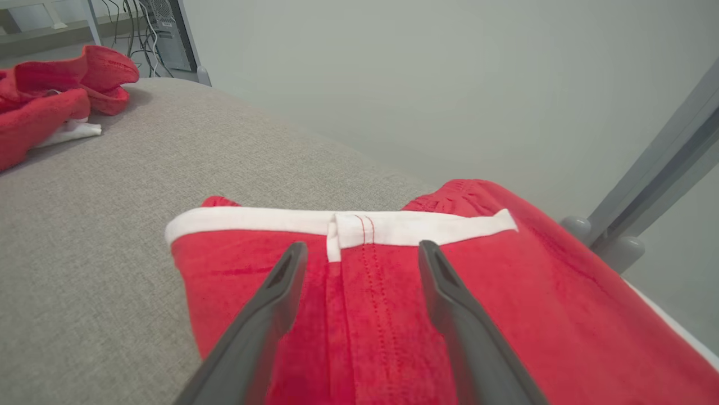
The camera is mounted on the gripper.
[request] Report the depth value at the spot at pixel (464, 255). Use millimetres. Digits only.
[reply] 144
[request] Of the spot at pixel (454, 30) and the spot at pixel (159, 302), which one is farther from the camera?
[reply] spot at pixel (454, 30)
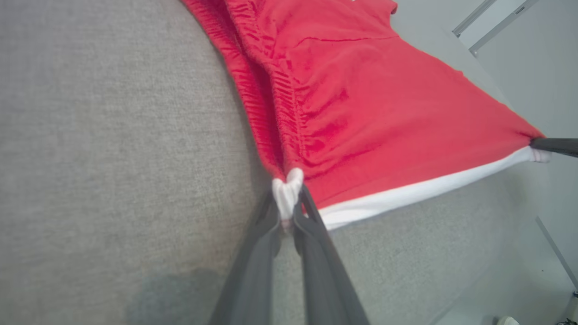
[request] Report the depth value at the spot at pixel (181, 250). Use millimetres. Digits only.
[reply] 102
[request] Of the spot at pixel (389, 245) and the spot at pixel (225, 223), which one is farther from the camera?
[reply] spot at pixel (389, 245)
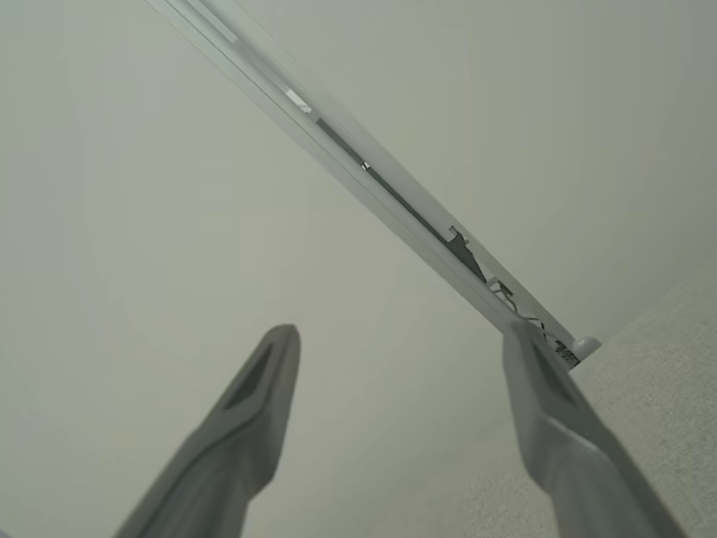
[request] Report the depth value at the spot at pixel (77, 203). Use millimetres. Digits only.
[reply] 797
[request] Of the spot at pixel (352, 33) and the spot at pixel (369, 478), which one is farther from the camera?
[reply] spot at pixel (369, 478)
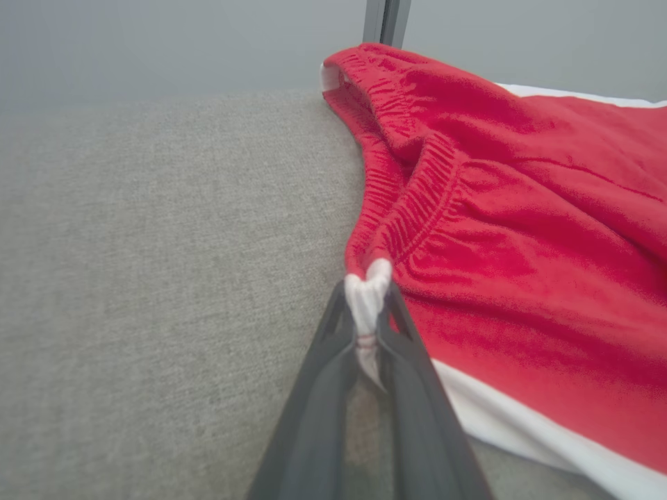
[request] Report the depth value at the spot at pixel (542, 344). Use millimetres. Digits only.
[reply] 94
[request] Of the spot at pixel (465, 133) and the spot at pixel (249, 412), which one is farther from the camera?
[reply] spot at pixel (465, 133)
